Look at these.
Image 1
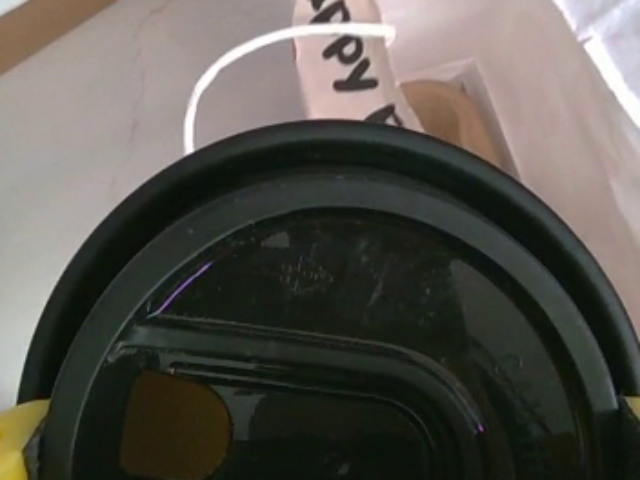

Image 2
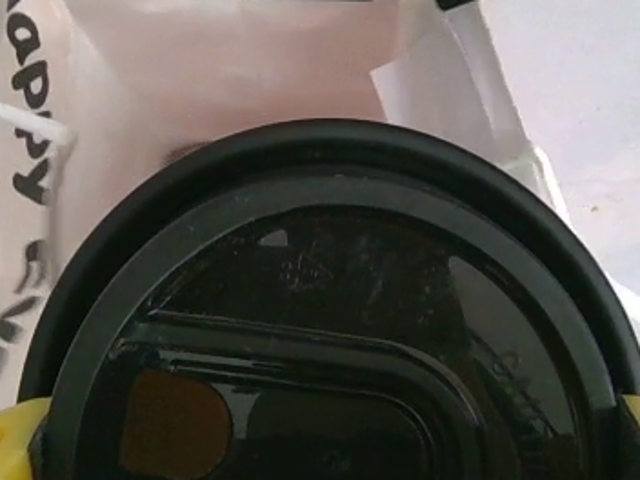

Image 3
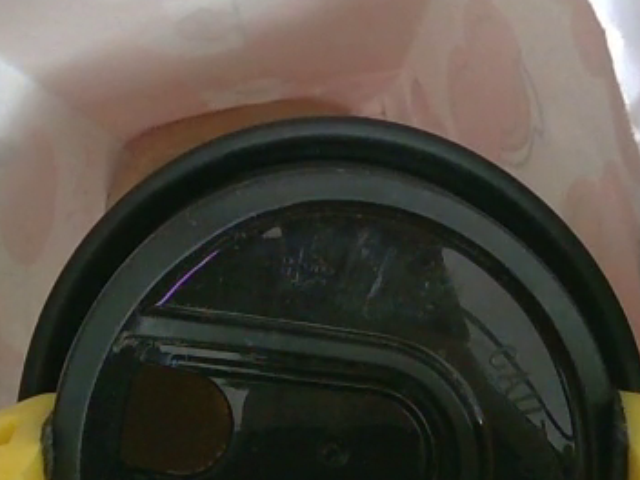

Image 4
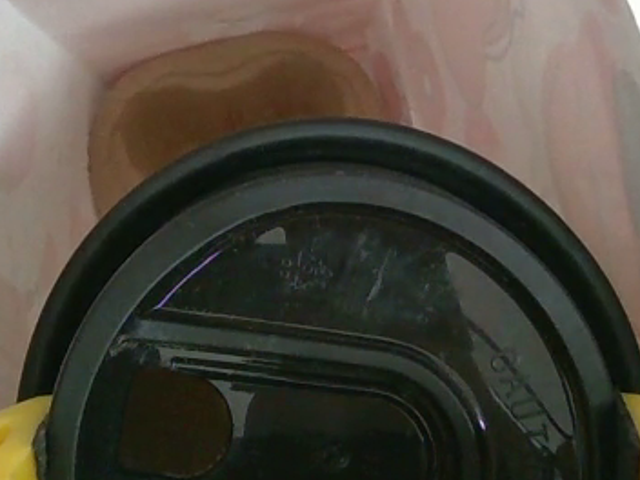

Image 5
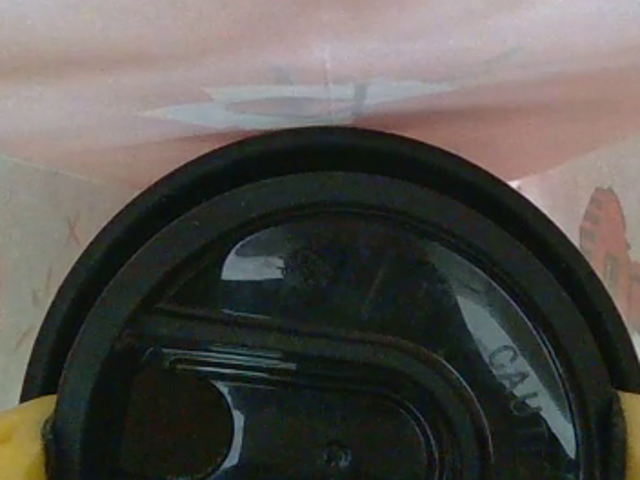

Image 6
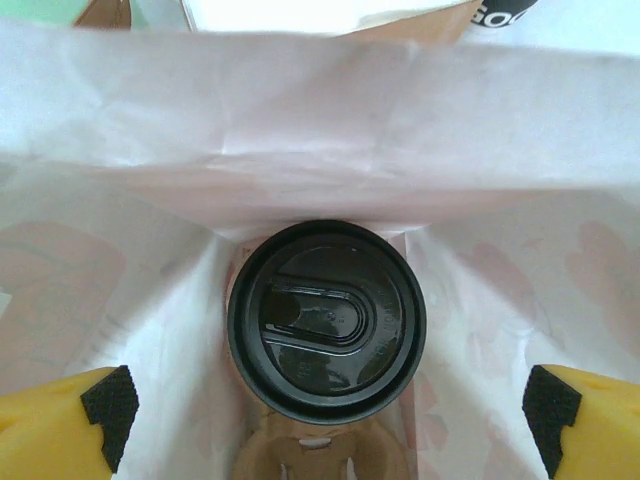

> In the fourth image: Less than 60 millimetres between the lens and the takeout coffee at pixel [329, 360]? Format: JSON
{"answer": false}
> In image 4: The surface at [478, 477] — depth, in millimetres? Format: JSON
{"answer_mm": 89}
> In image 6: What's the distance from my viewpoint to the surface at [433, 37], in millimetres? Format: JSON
{"answer_mm": 302}
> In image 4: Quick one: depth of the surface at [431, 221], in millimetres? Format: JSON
{"answer_mm": 92}
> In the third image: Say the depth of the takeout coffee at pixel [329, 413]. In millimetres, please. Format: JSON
{"answer_mm": 90}
